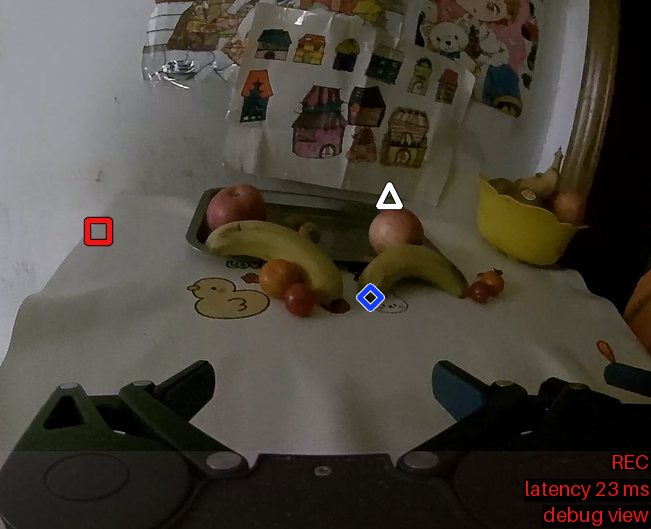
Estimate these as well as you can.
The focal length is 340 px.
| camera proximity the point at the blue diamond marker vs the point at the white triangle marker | The point at the blue diamond marker |
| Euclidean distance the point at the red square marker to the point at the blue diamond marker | 32.8 centimeters |
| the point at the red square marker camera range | 34.4 centimeters |
